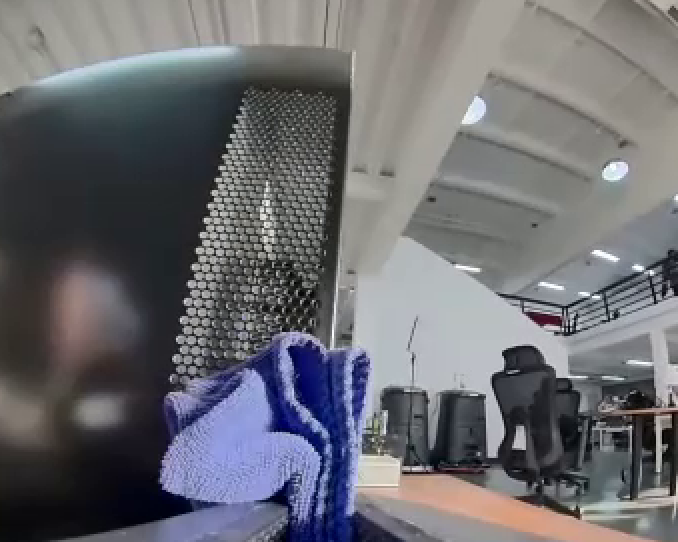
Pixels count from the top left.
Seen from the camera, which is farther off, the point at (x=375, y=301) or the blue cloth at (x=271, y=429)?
the point at (x=375, y=301)
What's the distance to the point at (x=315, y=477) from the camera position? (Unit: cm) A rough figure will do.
around 8 centimeters
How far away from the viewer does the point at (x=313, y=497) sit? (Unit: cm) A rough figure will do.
around 7 centimeters
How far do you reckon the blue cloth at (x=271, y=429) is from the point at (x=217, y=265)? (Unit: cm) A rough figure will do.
around 8 centimeters
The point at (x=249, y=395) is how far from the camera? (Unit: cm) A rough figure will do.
around 9 centimeters
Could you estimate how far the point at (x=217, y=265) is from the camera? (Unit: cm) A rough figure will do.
around 14 centimeters
